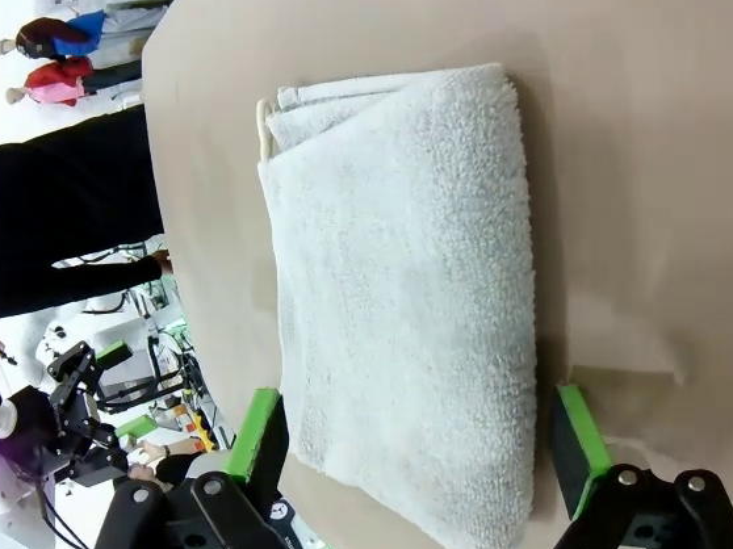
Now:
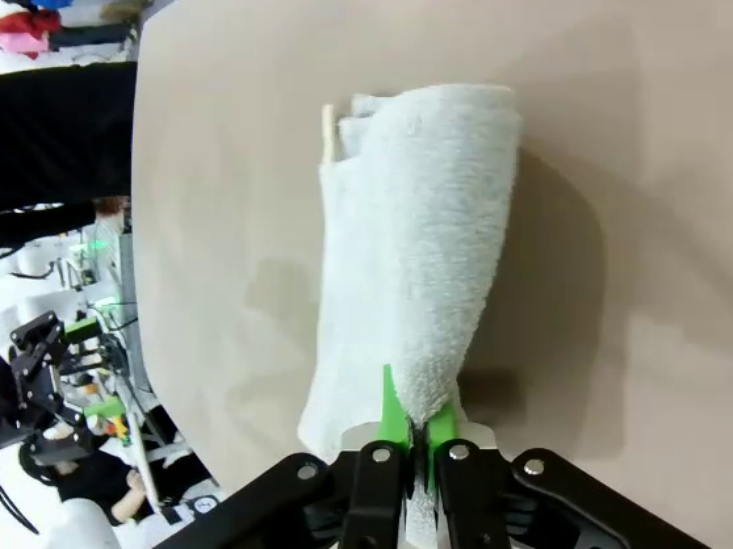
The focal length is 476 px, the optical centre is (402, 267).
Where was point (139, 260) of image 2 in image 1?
[178, 278]
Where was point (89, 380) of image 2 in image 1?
[178, 401]
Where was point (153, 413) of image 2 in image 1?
hidden
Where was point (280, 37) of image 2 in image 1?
[224, 33]
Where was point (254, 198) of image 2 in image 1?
[236, 198]
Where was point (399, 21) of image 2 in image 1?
out of view
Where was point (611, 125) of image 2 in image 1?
[504, 18]
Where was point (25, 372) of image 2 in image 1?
[61, 402]
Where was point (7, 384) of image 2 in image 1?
[46, 415]
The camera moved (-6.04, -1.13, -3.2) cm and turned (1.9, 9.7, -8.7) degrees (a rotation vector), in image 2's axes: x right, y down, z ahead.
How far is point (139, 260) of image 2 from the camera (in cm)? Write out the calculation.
Match in image 1: (178, 278)
Lens distortion: too large to triangulate
Depth by eye ~ 65.3 cm
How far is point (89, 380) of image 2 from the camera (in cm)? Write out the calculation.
Match in image 1: (178, 401)
Lens distortion: too large to triangulate
Depth by eye ~ 222.0 cm
